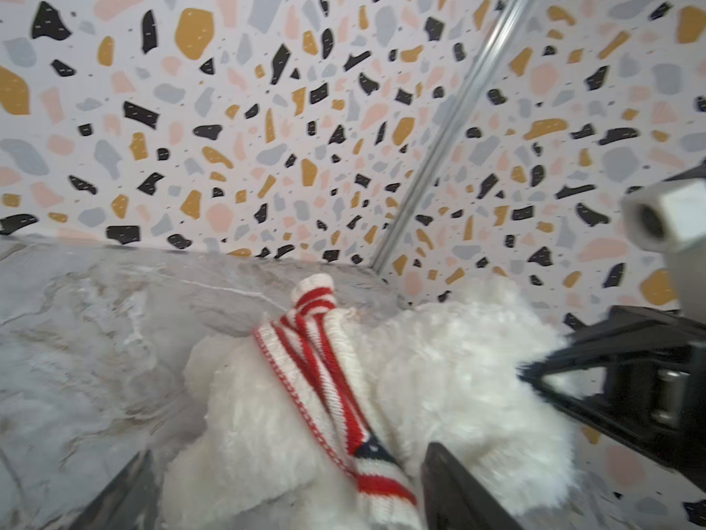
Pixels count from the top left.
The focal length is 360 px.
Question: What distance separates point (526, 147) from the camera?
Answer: Approximately 85.0 centimeters

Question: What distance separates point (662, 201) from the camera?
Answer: Approximately 21.2 centimeters

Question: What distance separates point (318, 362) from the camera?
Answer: Approximately 22.8 centimeters

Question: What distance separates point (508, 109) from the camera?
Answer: Approximately 87.4 centimeters

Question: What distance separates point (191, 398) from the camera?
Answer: Approximately 38.0 centimeters

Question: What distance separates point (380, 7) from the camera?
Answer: Approximately 65.9 centimeters

